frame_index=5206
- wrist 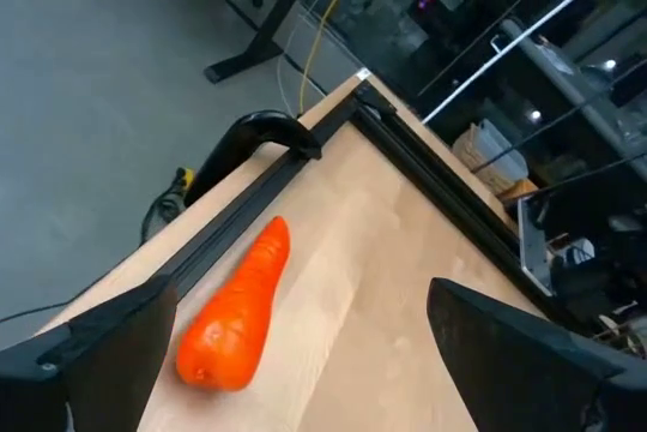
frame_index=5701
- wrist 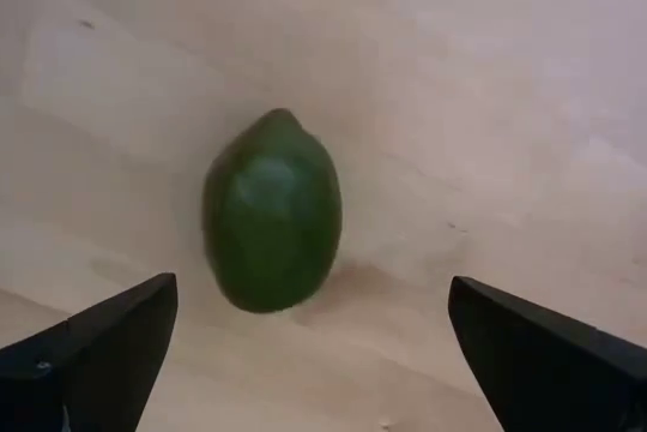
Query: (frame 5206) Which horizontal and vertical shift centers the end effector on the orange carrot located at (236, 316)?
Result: Translate 2.6 centimetres to the left and 5.9 centimetres down.
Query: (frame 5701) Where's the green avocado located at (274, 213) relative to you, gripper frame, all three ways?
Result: 0.8 centimetres to the left, 1.4 centimetres up and 2.4 centimetres forward from the fingertips.
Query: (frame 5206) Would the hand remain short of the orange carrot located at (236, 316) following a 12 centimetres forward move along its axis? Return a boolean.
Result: false
